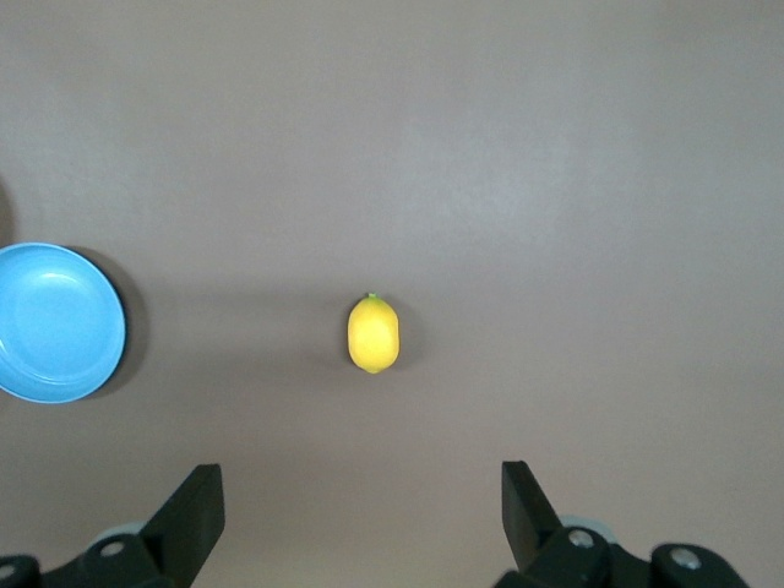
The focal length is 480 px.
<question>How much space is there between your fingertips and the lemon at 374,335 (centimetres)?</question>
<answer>The gap is 36.6 cm.</answer>
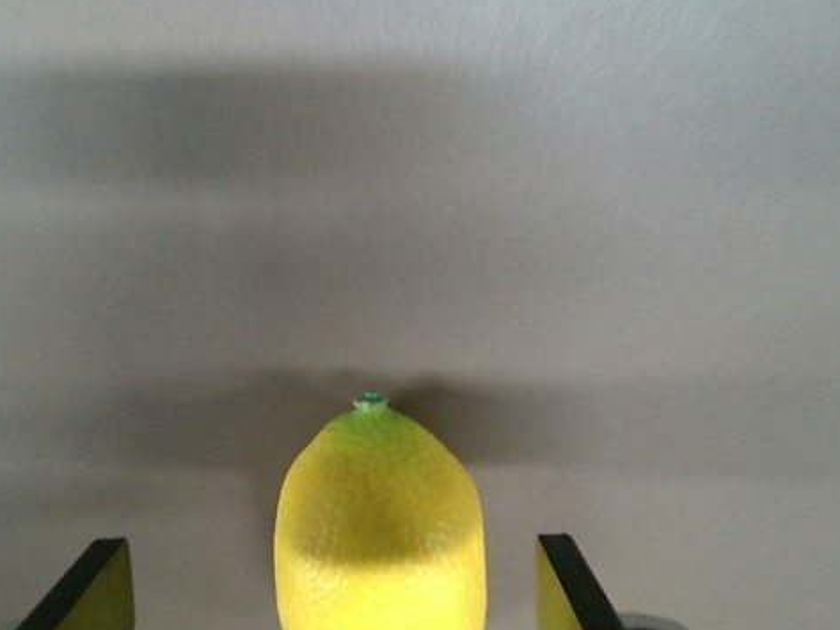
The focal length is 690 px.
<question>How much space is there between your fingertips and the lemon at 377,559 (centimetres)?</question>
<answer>The gap is 1.3 cm.</answer>
